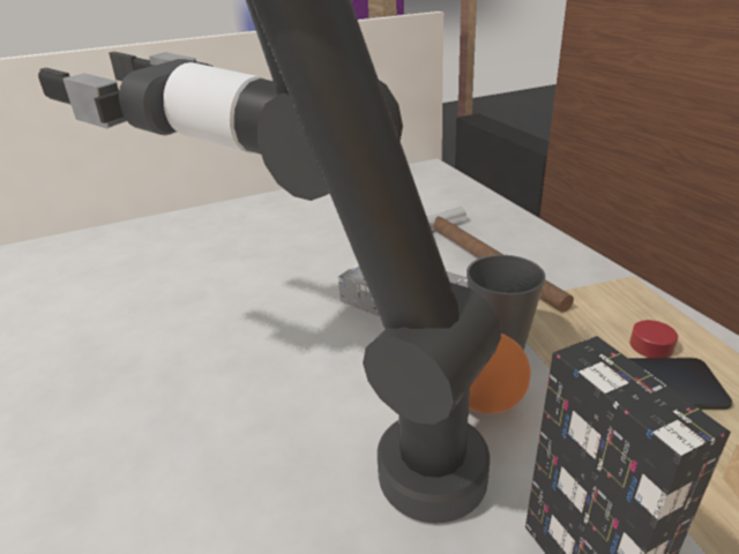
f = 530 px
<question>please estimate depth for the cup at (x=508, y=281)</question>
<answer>About 62.2 cm</answer>
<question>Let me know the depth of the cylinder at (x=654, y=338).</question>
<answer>About 58.7 cm</answer>
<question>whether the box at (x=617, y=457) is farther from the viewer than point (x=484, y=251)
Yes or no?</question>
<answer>No</answer>
